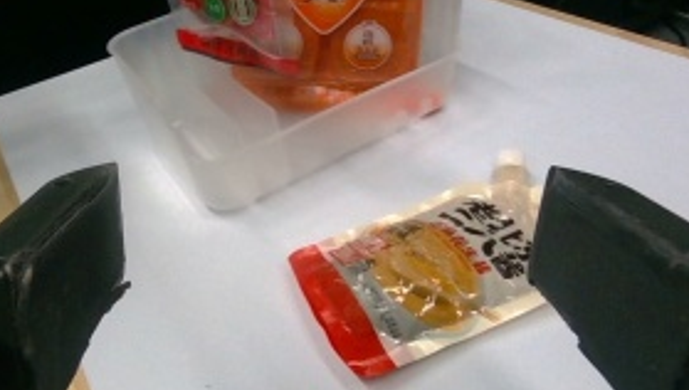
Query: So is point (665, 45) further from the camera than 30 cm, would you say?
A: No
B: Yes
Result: B: Yes
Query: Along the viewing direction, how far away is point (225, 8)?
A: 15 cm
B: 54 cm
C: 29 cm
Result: C: 29 cm
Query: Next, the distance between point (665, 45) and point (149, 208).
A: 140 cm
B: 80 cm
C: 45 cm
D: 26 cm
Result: C: 45 cm
